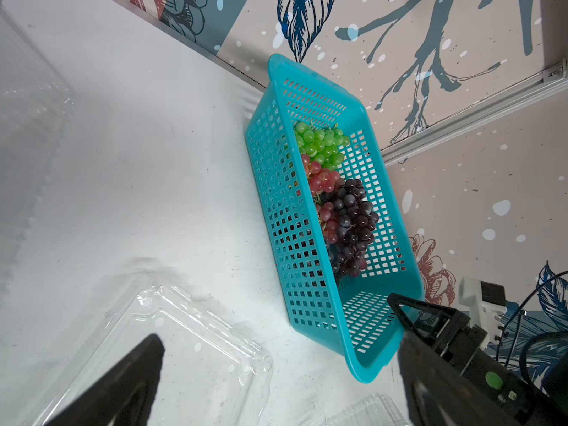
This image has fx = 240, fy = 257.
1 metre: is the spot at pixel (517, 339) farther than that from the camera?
No.
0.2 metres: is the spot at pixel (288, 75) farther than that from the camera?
Yes.
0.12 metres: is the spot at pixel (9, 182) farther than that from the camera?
Yes.
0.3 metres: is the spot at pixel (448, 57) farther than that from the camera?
Yes.
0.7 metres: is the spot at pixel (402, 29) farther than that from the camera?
No.
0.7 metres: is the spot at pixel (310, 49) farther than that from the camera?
No.
